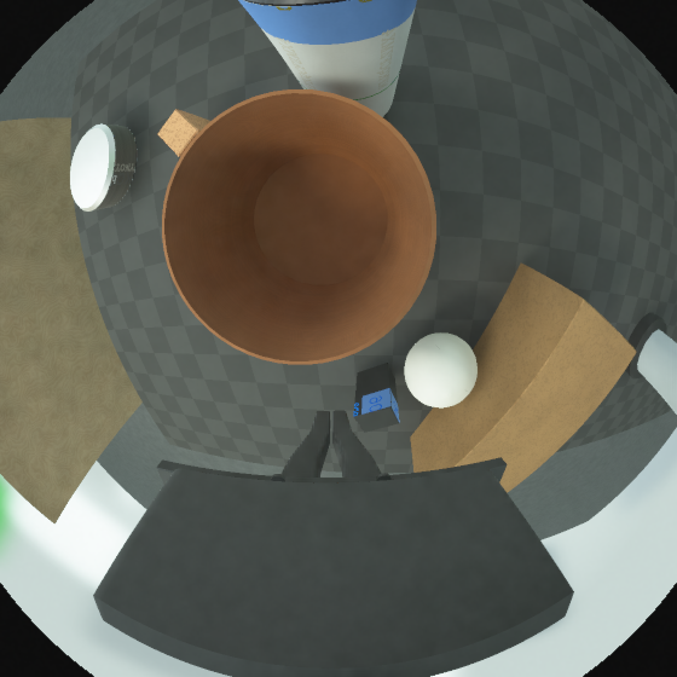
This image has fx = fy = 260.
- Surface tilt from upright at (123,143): 0 deg
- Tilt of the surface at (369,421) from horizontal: 1 deg
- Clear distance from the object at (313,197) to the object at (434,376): 5.4 cm
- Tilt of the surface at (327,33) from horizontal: 90 deg
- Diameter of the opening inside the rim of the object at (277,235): 11.4 cm
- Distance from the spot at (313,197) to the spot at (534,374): 17.9 cm
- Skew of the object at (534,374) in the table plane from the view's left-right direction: 72 deg
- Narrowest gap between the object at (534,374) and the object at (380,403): 5.2 cm
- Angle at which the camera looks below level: 60 deg
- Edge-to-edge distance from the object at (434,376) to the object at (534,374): 0.5 cm
